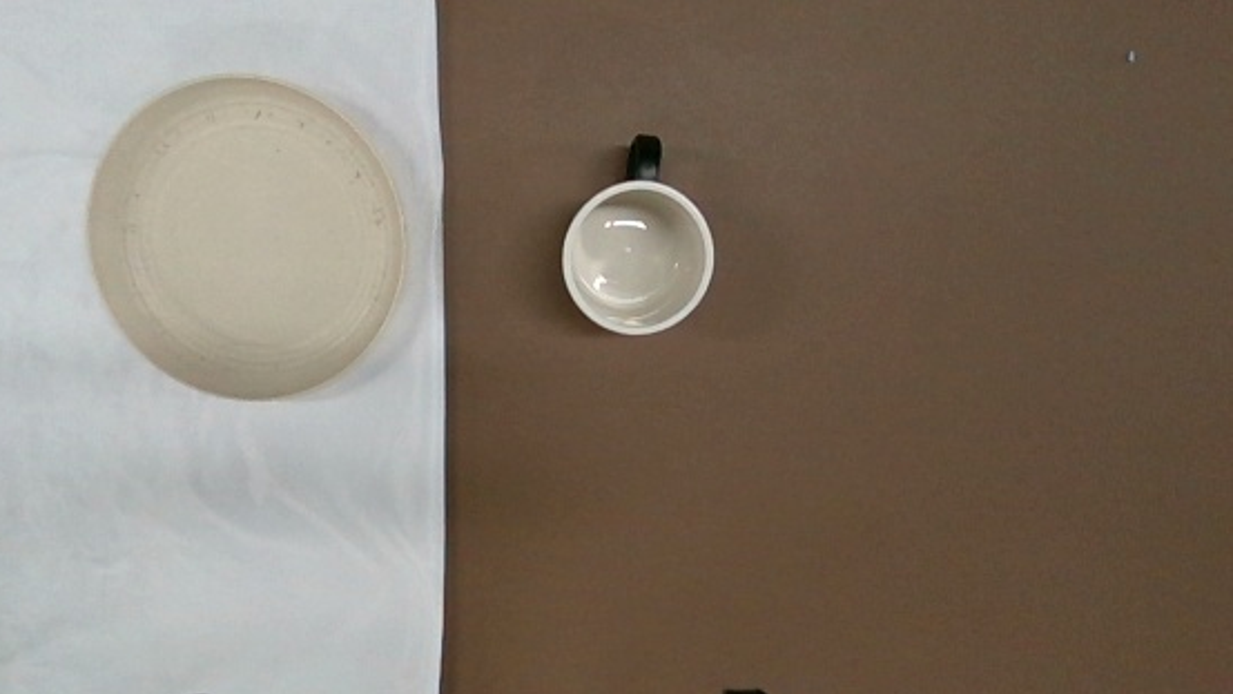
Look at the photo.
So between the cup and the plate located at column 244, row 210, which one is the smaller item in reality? cup
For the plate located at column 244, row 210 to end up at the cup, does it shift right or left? right
